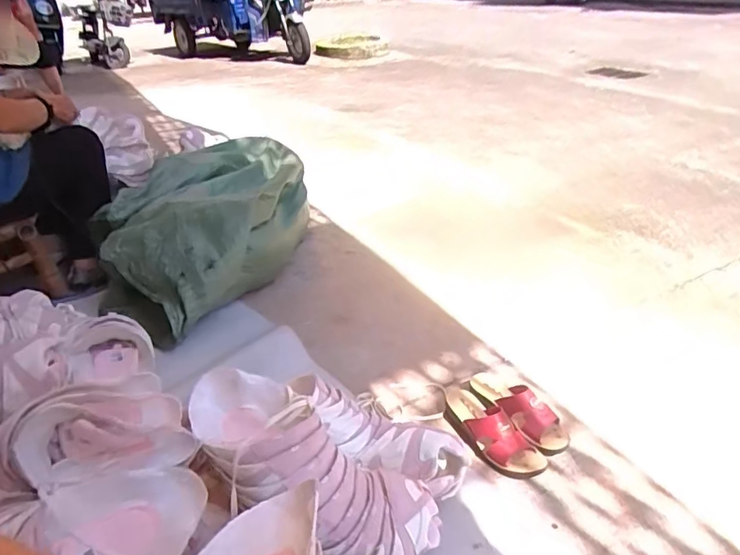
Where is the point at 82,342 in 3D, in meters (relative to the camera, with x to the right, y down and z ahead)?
(-0.595, 0.134, 1.050)

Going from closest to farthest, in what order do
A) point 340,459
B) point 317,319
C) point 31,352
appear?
point 340,459, point 31,352, point 317,319

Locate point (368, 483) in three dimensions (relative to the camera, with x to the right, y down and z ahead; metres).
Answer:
(-0.002, 0.309, 0.758)

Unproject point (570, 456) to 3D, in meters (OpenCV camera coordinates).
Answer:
(0.380, 0.340, 0.962)

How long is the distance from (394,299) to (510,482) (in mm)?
609

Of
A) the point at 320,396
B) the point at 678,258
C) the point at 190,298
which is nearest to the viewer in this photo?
the point at 320,396

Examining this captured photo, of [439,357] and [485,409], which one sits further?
[439,357]

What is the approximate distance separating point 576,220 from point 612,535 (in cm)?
127.7

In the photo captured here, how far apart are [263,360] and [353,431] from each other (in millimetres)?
396

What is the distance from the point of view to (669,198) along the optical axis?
208.2cm

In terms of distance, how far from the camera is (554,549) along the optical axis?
807mm

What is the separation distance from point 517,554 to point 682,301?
99.0 cm

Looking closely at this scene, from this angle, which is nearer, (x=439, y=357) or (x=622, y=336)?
(x=439, y=357)

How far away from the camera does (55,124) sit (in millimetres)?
1386

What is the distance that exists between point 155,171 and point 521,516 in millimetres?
1225

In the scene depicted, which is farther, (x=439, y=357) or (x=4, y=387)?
(x=439, y=357)

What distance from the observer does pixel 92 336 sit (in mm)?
1058

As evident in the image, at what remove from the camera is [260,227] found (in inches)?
51.06

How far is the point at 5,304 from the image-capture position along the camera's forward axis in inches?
44.78

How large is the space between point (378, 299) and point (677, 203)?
1.417 meters

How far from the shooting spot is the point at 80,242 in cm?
147.8

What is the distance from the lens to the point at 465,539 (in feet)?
2.676

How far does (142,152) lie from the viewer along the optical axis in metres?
1.635
